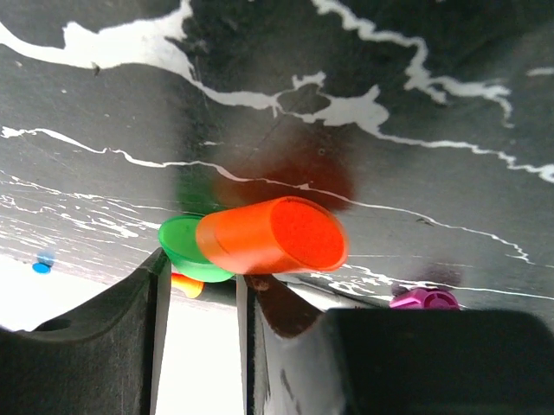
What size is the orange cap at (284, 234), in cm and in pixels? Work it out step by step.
True span ~ 4.0 cm
Edges: (196, 238), (344, 232)
Apparent span = sqrt((344 - 196)**2 + (238 - 232)**2) = 148 px
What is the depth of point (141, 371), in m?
0.091
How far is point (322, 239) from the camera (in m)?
0.086
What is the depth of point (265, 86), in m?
0.053
